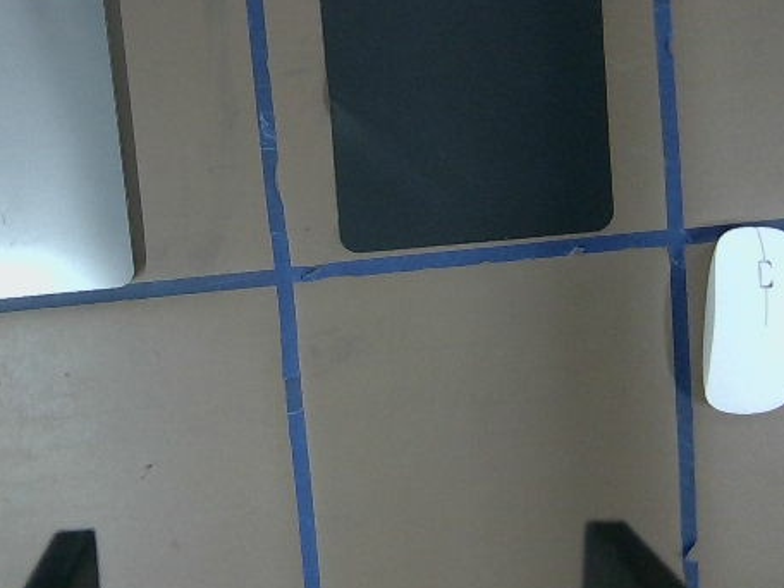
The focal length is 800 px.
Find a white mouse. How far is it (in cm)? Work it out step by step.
Location: (760, 291)
Endpoints: (752, 412), (763, 227)
Span in the image = sqrt((763 - 752)^2 + (412 - 227)^2) = 185 px
Real span: about 11.2 cm
Distance = focal length * real span / span in the image = 800 * 11.2 / 185 = 48.4 cm
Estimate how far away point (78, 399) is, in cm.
49.0
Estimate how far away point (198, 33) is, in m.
0.47
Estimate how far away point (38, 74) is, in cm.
46.5
